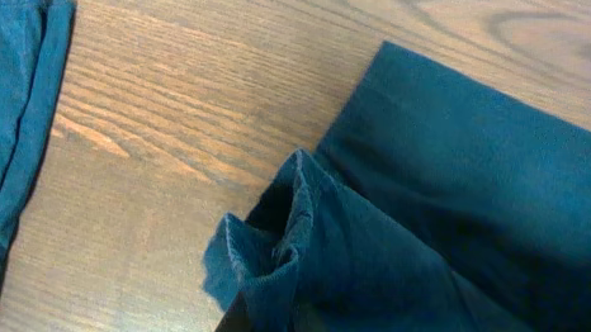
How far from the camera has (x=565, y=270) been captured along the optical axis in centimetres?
34.8

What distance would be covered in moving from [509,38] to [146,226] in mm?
398

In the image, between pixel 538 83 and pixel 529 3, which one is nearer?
pixel 538 83

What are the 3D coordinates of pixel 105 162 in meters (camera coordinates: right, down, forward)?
(-0.160, -0.003, 0.337)

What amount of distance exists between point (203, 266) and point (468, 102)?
11.16 inches

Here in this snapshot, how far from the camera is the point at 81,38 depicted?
37.1 cm

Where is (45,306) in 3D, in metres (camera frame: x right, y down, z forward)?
(-0.187, 0.105, 0.297)

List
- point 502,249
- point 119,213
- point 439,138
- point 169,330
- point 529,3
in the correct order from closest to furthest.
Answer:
point 169,330, point 119,213, point 502,249, point 439,138, point 529,3

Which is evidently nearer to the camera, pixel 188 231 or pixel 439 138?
pixel 188 231

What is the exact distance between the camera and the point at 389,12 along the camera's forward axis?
42.4cm

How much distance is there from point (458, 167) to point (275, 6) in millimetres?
233

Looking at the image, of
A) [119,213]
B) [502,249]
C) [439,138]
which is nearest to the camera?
[119,213]

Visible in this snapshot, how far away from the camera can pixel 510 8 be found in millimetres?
444

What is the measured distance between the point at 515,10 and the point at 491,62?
0.077 meters

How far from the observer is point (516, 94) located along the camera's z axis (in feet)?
1.344

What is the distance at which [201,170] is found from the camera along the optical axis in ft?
1.134

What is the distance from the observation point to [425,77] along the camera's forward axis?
0.401 metres

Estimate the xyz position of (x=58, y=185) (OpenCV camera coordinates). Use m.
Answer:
(-0.194, 0.016, 0.326)

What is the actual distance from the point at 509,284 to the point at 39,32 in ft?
1.500

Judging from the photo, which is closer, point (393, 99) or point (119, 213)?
point (119, 213)

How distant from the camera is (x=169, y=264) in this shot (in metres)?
0.318

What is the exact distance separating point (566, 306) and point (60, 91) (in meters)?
0.460

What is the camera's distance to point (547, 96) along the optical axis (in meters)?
0.413
